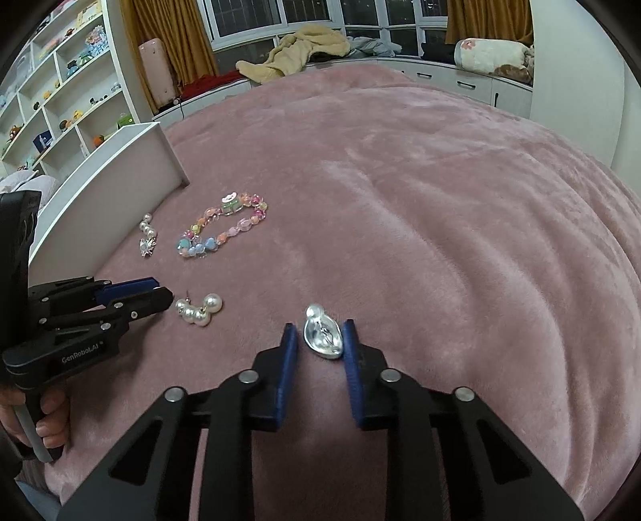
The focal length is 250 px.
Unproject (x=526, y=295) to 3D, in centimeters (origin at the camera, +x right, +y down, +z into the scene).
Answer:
(11.5, 1.6, 10.1)

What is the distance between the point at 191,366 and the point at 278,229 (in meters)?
0.11

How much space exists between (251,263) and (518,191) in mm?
224

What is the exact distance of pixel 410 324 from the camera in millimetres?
115

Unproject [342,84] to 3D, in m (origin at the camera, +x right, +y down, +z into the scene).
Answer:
(0.052, -0.436, 0.470)

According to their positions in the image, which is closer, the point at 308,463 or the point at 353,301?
the point at 308,463

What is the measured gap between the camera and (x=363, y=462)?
77 mm

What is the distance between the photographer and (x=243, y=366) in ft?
0.37

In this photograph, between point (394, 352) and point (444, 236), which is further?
point (444, 236)

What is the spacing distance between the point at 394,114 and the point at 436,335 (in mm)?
343

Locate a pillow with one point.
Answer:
(488,52)

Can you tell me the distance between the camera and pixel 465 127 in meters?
0.26

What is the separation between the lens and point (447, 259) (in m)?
0.13

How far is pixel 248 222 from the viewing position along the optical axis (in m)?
0.19

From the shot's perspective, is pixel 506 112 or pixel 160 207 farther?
pixel 506 112

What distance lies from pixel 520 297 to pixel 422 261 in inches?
2.52

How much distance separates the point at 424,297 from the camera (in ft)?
0.40

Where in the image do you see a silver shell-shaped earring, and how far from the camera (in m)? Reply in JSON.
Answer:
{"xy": [323, 335], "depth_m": 0.115}

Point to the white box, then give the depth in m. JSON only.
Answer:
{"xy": [120, 176], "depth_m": 0.194}

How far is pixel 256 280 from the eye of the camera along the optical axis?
15.3 centimetres
